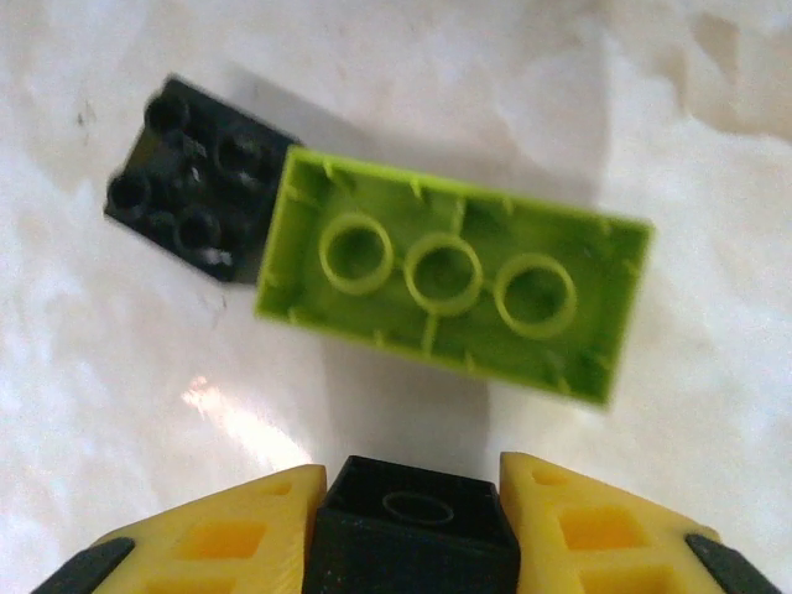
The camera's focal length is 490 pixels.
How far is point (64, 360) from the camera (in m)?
0.119
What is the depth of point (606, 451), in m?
0.101
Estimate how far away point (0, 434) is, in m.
0.122
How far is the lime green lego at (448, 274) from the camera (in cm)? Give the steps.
Real size ≈ 6.3 cm
Endpoints: (270, 234), (627, 314)
Size in pixels = √((627 - 270)² + (314 - 234)²) = 366 px
Distance from the camera = focal length · real size / size in pixels = 490 · 6.3 / 366 = 8.4 cm
